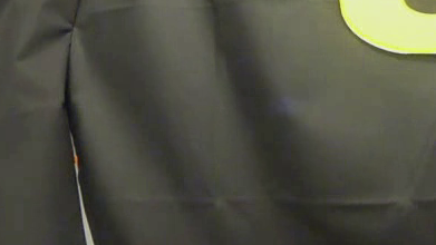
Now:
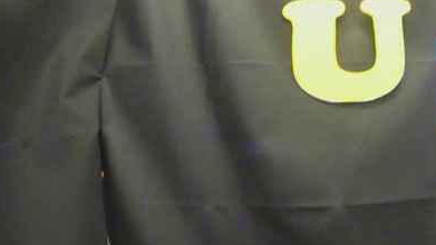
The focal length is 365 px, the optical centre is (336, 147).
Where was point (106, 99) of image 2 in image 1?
[77, 57]
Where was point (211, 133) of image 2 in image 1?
[222, 98]
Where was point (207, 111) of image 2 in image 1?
[217, 68]
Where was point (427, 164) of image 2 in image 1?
out of view
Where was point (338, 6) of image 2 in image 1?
out of view
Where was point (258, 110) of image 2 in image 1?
[290, 65]
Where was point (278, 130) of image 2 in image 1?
[319, 94]
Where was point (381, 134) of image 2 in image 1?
out of view
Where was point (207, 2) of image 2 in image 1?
out of view
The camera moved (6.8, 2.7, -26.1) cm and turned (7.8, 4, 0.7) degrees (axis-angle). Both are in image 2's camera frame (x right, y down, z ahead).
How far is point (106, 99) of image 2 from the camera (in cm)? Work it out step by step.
Same point in image 1: (77, 57)
Lens distortion: too large to triangulate
Depth by eye ≈ 75.4 cm
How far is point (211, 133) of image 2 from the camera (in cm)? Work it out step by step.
Same point in image 1: (222, 98)
Lens distortion: too large to triangulate
Depth by eye ≈ 84.0 cm
